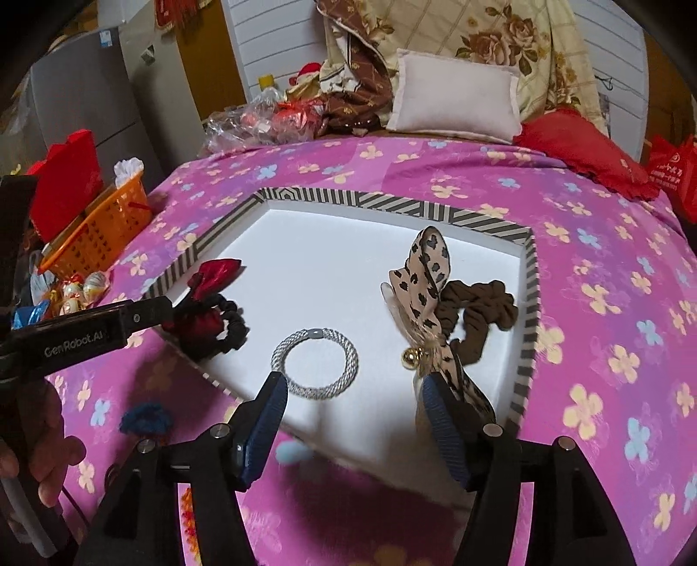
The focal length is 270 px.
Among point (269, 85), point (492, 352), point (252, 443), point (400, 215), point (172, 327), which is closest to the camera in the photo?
point (252, 443)

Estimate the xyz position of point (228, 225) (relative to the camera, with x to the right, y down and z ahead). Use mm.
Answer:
(-151, -103, 294)

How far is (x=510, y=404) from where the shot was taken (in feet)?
0.410

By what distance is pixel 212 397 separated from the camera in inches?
7.07

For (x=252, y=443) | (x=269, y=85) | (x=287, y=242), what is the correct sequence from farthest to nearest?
(x=269, y=85) > (x=287, y=242) > (x=252, y=443)

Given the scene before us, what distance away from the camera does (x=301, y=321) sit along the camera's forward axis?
0.697 feet

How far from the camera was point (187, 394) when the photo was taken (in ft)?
0.603

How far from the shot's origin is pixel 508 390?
138 mm

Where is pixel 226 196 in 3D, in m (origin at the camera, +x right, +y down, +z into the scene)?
(-0.233, -0.213, 0.433)

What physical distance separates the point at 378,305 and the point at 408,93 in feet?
2.612

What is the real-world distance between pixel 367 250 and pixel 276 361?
13.6cm

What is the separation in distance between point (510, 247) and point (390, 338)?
5.88 inches

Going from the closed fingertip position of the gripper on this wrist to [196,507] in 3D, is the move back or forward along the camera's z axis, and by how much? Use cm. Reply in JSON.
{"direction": "back", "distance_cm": 8.7}

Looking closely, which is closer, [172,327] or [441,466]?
[441,466]

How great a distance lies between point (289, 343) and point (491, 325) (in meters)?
0.152

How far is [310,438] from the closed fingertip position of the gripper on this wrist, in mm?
56

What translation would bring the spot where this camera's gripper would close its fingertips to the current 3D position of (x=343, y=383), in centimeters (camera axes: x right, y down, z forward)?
(-0.6, 1.1, 4.1)

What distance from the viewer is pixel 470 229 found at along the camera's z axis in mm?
230

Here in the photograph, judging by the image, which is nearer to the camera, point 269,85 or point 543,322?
point 543,322

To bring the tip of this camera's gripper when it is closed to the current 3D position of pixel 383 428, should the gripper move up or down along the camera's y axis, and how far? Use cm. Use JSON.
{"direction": "down", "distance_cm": 3.5}

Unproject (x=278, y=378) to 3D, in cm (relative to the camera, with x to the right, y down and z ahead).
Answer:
(-3.0, 2.8, 10.5)

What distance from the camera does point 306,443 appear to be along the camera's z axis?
14.6cm

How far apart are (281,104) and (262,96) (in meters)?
0.095

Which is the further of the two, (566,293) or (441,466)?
(566,293)

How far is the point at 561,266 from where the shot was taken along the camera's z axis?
211 mm

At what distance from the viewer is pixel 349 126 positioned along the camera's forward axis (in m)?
0.679

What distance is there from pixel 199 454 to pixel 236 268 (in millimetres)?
226
